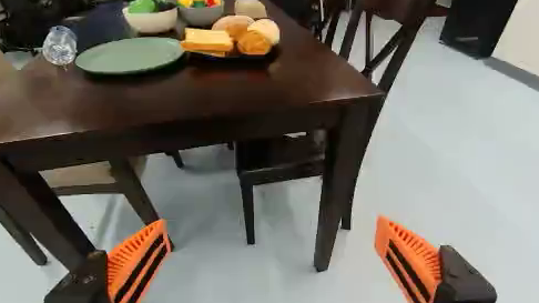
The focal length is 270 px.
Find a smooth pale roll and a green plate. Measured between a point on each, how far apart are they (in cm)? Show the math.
Smooth pale roll: at (263, 26), depth ≈ 71.1 cm
Green plate: at (148, 53), depth ≈ 68.1 cm
Difference across the image ≈ 30.9 cm
Depth difference = 71.1 - 68.1 = 3.0 cm
Distance = √(difference across the image² + depth difference²) = √(30.9² + 3.0²) = 31.0 cm
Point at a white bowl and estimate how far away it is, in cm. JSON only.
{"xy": [148, 22], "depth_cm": 80.3}
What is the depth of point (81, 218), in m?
1.15
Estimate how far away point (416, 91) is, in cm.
216.9
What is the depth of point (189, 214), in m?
1.18
